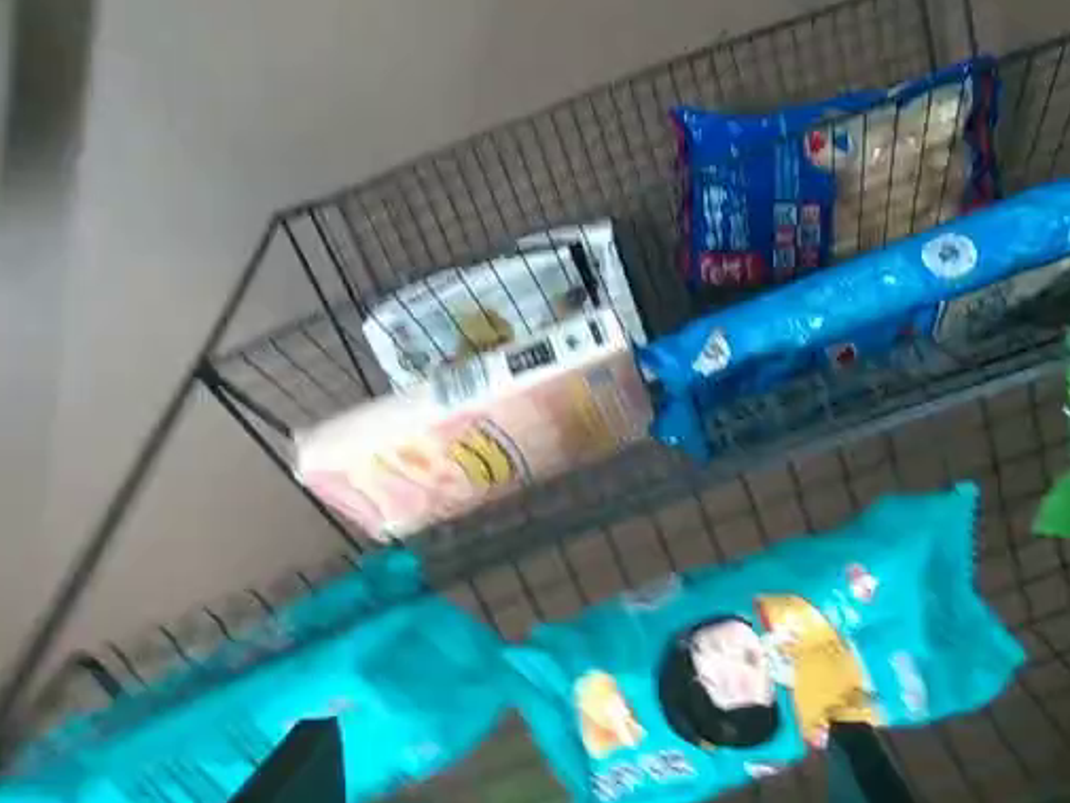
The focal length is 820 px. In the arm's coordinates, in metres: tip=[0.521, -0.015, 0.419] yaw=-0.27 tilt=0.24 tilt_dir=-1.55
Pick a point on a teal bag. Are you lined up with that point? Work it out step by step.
Teal bag: at (691, 685)
Going straight down, the gripper lands at: (581, 396)
Error right in the image ~ 0.024 m
Error up in the image ~ -0.015 m
Image right, in the arm's axes = (cos(yaw), sin(yaw)) = (cos(-0.27), sin(-0.27)) = (0.964, -0.267)
Image up, in the arm's axes = (-sin(yaw), cos(yaw)) = (0.267, 0.964)
Move = error right * image right + error up * image up = 0.024 * (0.964, -0.267) + (-0.015) * (0.267, 0.964) = (0.019, -0.021) m
New position = tip + move = (0.521, -0.015) + (0.019, -0.021) = (0.540, -0.036) m
Length of the move = sqrt(0.019**2 + (-0.021)**2) = 0.028 m
Lined up (within 0.02 m)? 0.028 >= 0.02, so no
